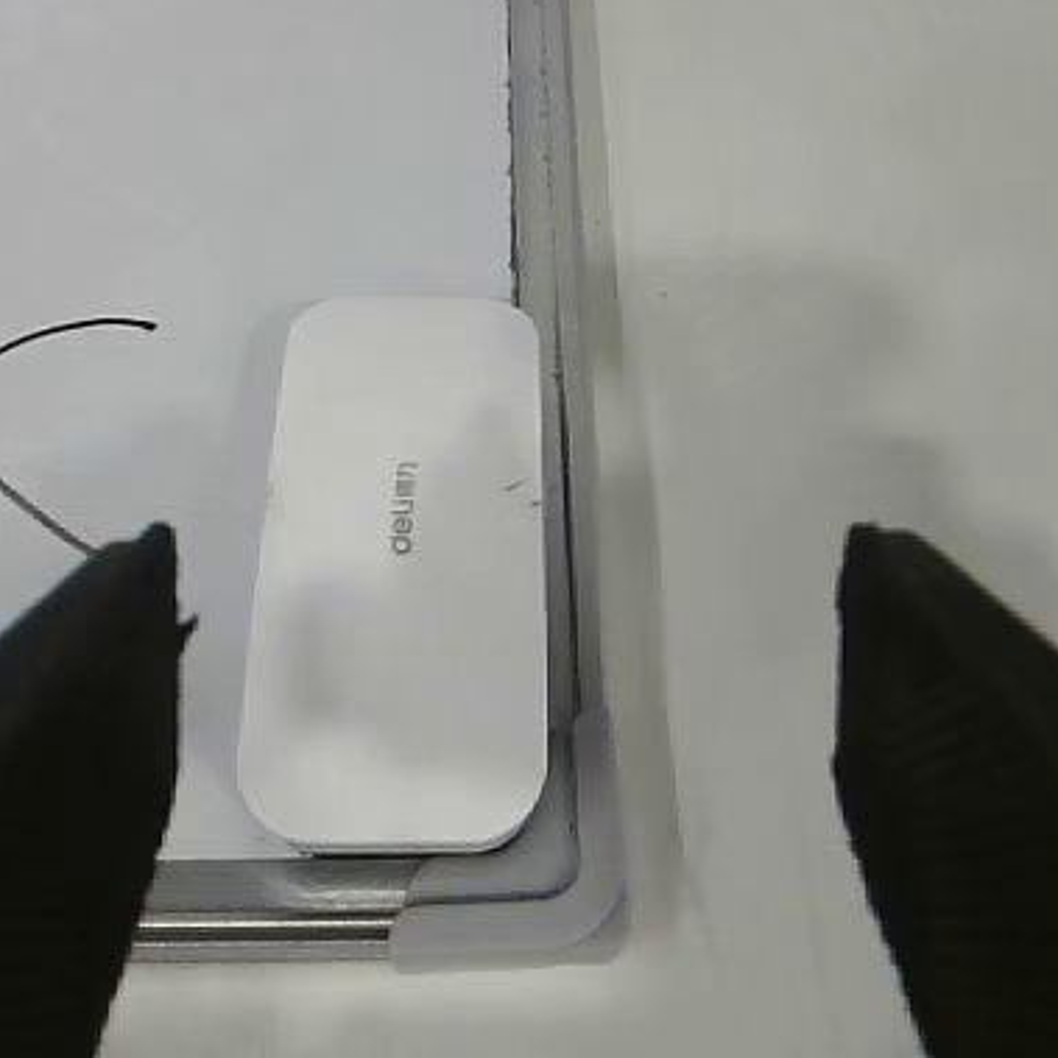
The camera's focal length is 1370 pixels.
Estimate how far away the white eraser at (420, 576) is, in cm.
28.9
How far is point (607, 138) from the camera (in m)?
0.42
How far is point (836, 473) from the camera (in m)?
0.36
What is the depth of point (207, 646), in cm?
31.2
